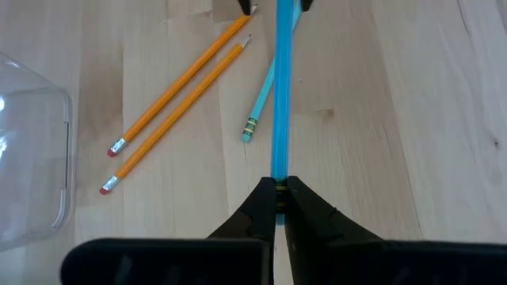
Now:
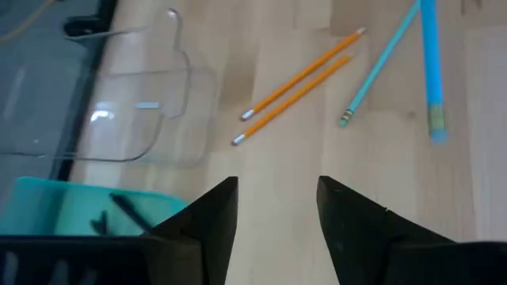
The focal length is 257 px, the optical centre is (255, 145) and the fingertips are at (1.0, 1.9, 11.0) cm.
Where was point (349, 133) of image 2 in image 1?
[256, 147]
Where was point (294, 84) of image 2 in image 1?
[174, 94]
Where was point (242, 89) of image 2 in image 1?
[108, 110]
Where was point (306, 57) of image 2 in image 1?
[186, 54]
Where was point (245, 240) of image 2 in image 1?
out of view
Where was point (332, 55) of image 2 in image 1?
[219, 47]
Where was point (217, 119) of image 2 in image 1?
[78, 158]
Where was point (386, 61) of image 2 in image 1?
[288, 47]
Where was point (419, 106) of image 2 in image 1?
[336, 101]
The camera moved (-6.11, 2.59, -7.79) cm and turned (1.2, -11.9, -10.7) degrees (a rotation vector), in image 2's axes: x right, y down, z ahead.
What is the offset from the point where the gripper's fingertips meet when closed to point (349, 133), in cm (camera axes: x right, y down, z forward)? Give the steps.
Same point in image 1: (256, 147)
Lens distortion: small
With the camera's turn undone = (256, 147) rotated by (-1.2, 11.9, 10.7) degrees = (309, 158)
Shift in x = 309 - 349 = -40 px
Pixels from centre = 309 - 255 = 54 px
Depth = (focal length * move right - pixels from centre * move ahead) / shift = (257 * (-6.11) - 54 * (-7.79)) / (-40) = (-1570.27 - (-420.66)) / (-40) = -1149.61 / (-40) = 28.7 cm
Right of the camera = (x - centre x) * depth / focal length = (349 - 255) * 28.7 / 257 = 10.5 cm
Down from the camera = (y - centre y) * depth / focal length = (133 - 145) * 28.7 / 257 = -1.3 cm
Offset = (right, down, depth) - fingertips = (10.5, -1.3, 28.7) - (1.0, 1.9, 11.0) = (9.5, -3.2, 17.7) cm
Would closing now pinch that exact spot? no
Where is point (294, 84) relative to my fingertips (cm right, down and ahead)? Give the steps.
Same point in image 1: (174, 94)
Lens distortion: small
With the camera's turn undone = (174, 94) rotated by (-1.2, 11.9, 10.7) degrees = (240, 93)
Shift in x = 240 - 294 = -54 px
Pixels from centre = 240 - 255 = -15 px
Depth = (focal length * move right - pixels from centre * move ahead) / shift = (257 * (-6.11) - (-15) * (-7.79)) / (-54) = (-1570.27 - 116.85) / (-54) = -1687.12 / (-54) = 31.2 cm
Right of the camera = (x - centre x) * depth / focal length = (294 - 255) * 31.2 / 257 = 4.7 cm
Down from the camera = (y - centre y) * depth / focal length = (84 - 145) * 31.2 / 257 = -7.4 cm
Offset = (right, down, depth) - fingertips = (4.7, -7.4, 31.2) - (1.0, 1.9, 11.0) = (3.7, -9.3, 20.2) cm
Would closing now pinch that exact spot? no
